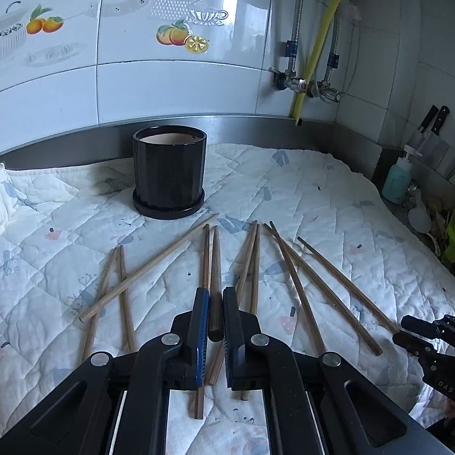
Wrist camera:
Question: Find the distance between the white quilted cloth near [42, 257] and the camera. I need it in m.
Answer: Looks like 0.236 m.

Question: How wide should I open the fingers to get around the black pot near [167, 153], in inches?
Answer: Somewhere near 3.8 in.

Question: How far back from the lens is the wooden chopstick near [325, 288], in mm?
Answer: I'd estimate 247 mm.

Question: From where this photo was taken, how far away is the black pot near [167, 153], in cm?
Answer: That's 27.0 cm.

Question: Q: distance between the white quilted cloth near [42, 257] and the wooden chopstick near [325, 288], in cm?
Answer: Roughly 35.4 cm in a straight line.

